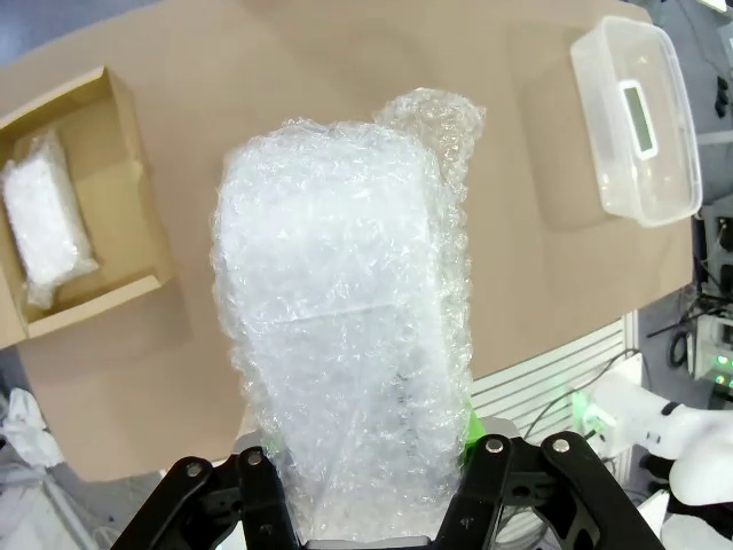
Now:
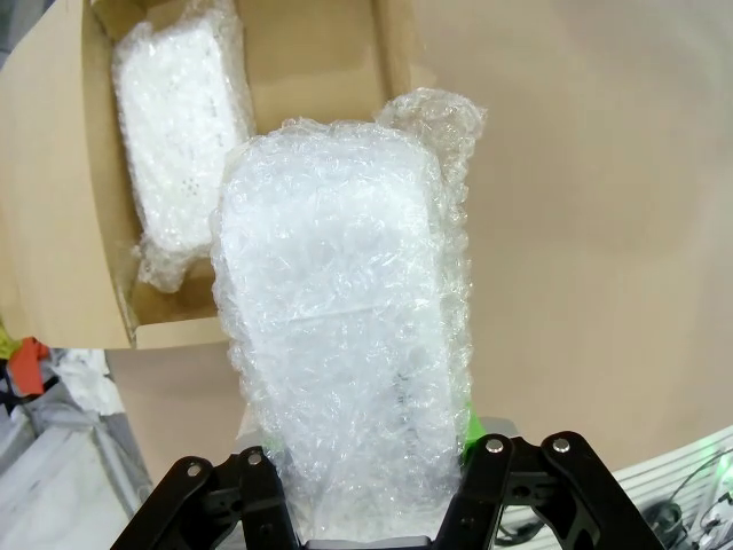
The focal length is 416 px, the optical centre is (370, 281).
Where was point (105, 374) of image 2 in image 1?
[43, 428]
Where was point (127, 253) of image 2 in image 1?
[20, 287]
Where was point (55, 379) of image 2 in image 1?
[3, 441]
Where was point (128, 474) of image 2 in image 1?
[81, 520]
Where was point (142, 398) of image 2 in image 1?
[46, 388]
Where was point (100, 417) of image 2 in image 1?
[46, 470]
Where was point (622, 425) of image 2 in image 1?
hidden
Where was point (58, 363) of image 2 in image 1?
[2, 424]
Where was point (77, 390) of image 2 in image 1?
[22, 447]
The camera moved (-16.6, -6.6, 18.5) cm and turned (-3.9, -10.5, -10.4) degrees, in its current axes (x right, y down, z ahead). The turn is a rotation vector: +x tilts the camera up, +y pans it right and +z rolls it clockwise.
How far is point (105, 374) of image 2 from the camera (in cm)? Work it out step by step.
Match in image 1: (43, 428)
Lens distortion: too large to triangulate
Estimated depth: about 122.9 cm
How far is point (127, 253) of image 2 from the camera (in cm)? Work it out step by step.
Match in image 1: (20, 287)
Lens distortion: too large to triangulate
Estimated depth: about 22.5 cm
